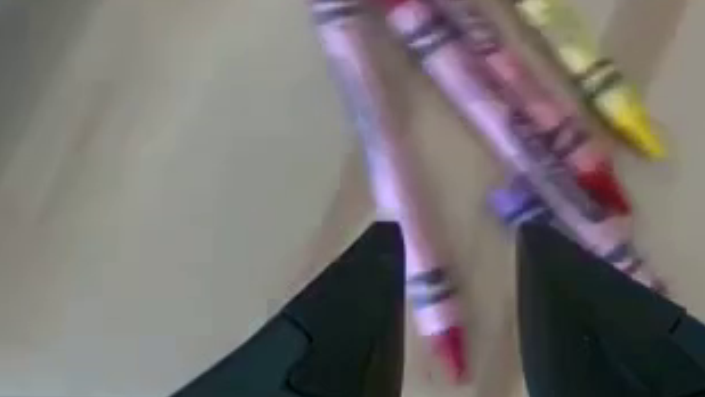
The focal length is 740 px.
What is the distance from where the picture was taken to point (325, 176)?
15.6 centimetres

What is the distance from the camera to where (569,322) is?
78mm

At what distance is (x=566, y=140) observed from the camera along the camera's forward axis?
15.1cm

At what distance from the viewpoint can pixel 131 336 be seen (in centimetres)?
15.4

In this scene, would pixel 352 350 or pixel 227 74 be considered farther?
pixel 227 74

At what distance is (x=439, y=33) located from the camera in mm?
151

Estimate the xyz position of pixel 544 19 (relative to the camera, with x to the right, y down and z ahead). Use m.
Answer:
(0.041, -0.038, 0.154)

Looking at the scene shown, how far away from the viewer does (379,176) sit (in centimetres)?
15.2

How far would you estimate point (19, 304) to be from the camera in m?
0.153

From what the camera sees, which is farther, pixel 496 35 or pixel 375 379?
pixel 496 35

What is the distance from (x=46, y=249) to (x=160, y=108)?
3.6 centimetres

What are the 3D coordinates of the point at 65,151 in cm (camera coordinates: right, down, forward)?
(-5.8, -1.0, 15.5)

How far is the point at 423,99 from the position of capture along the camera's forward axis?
6.18 inches

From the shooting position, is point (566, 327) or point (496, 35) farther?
point (496, 35)

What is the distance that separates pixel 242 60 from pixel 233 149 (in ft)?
0.062

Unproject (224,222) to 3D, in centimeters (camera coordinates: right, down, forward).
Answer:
(-2.6, 0.5, 15.5)

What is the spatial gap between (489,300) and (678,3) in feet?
0.260

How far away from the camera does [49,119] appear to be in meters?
0.155

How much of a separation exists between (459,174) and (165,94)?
6.4 centimetres

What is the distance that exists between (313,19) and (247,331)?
0.067 metres

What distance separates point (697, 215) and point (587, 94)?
0.036 m
